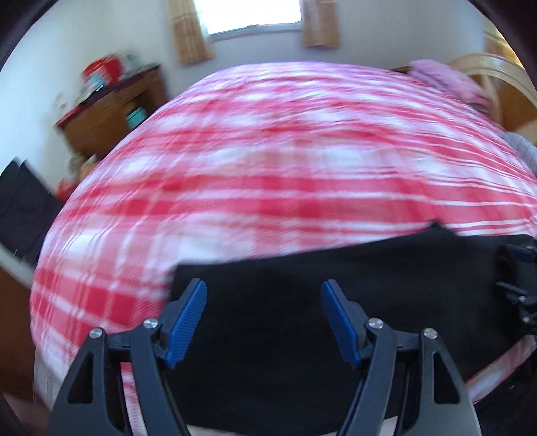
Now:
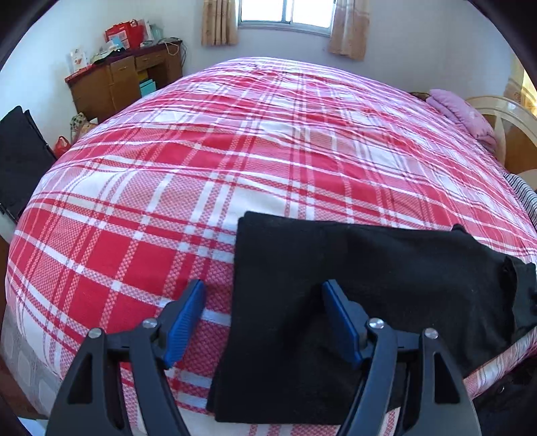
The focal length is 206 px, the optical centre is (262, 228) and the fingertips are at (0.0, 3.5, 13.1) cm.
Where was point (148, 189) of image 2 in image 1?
[118, 246]
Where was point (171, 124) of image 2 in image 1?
[137, 174]
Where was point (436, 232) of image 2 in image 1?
[399, 238]
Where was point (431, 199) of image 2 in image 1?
[402, 194]
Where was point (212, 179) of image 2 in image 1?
[164, 227]
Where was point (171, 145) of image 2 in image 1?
[136, 197]
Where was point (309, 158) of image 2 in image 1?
[257, 183]
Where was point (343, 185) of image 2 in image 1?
[289, 207]
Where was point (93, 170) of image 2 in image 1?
[80, 231]
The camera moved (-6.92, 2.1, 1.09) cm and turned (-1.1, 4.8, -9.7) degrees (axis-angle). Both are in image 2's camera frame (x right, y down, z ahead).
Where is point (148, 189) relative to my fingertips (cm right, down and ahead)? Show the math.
Match in image 1: (118, 246)
Lens distortion: too large to triangulate
Depth ≈ 15.2 cm
Right of the camera ≈ -9.5 cm
Down from the camera ≈ -3.3 cm
From the fingertips = (right, down, depth) - fingertips = (-9.5, -3.3, 15.2) - (0.0, 3.5, 13.1) = (-9.5, -6.8, 2.1) cm
If I closed now, would that point be between the fingertips? no
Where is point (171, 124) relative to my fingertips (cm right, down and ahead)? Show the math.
Match in image 1: (137, 174)
Lens distortion: too large to triangulate
Depth ≈ 23.6 cm
Right of the camera ≈ -12.4 cm
Down from the camera ≈ -14.3 cm
From the fingertips = (right, down, depth) - fingertips = (-12.4, -14.3, 23.6) - (0.0, 3.5, 13.1) = (-12.4, -17.8, 10.5) cm
If I closed now, would that point be between the fingertips? no
